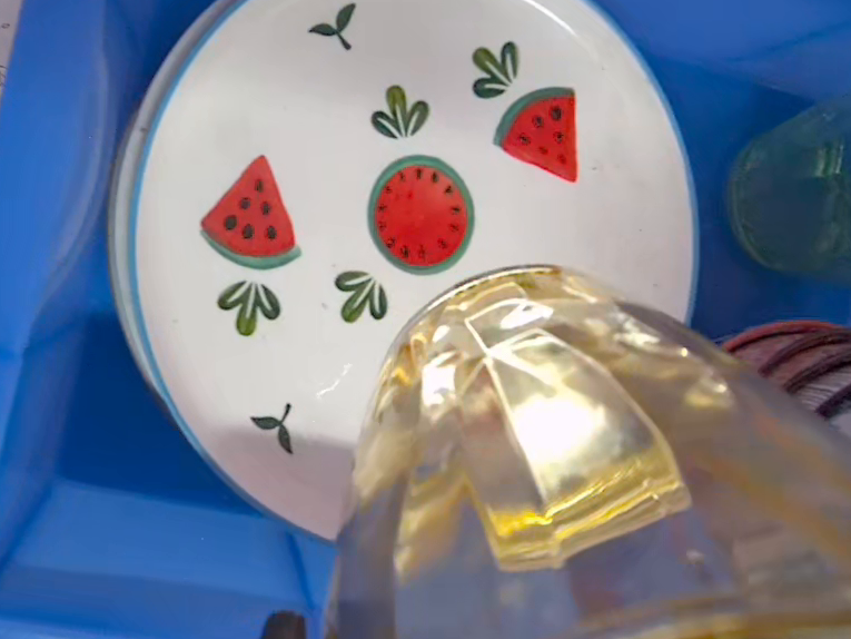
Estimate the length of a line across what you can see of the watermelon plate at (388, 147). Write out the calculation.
Physical size ≈ 20.8 cm
Opposite edges: (131, 357), (629, 42)
Apparent size = √((629 - 131)² + (357 - 42)²) = 589 px
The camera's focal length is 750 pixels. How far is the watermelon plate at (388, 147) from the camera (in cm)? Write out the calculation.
Depth = focal length · physical size / apparent size = 750 · 20.8 / 589 = 26.5 cm
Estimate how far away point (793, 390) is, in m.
0.23
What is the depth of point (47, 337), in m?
0.22
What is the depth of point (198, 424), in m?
0.25
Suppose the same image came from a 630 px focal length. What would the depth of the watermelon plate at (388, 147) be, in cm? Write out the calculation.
Depth = focal length · physical size / apparent size = 630 · 20.8 / 589 = 22.2 cm
